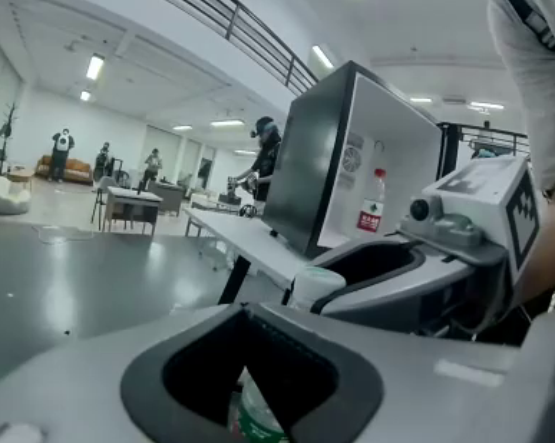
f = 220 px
* **farther item, the surface at x=208, y=169 vs the white table seen at x=250, y=245:** The surface at x=208, y=169
* **farthest of the surface at x=82, y=138 and the dark cabinet seen at x=316, y=167:** The surface at x=82, y=138
* **the surface at x=99, y=83 distance from lens:** 3.4 metres
